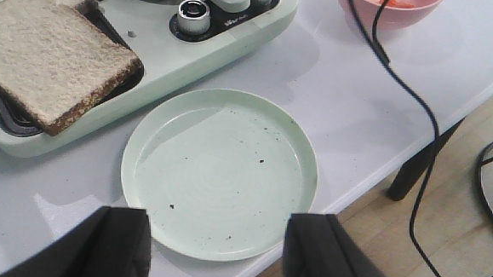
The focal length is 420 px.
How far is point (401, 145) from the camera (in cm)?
43.9
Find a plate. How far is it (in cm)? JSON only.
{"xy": [219, 165], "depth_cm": 41.1}
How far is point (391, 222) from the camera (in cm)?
121.9
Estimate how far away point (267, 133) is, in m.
0.434
